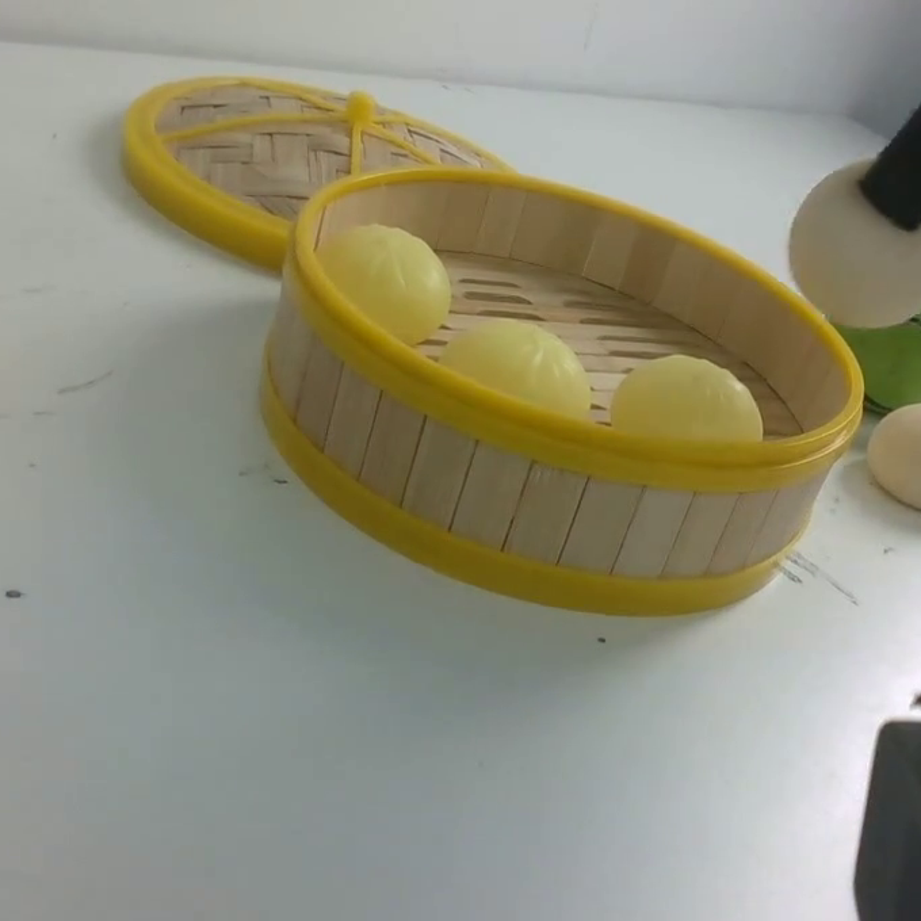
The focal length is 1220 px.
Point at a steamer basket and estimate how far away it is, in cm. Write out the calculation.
Location: (580, 516)
Endpoints: (277, 310), (823, 479)
Size in pixels = √((823 - 277)² + (479 - 310)²) = 572 px
Physical size ≈ 19.8 cm
Depth = focal length × physical size / size in pixels = 1220 × 19.8 / 572 = 42.2 cm
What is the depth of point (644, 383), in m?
0.430
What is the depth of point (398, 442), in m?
0.390
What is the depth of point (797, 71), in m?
1.056
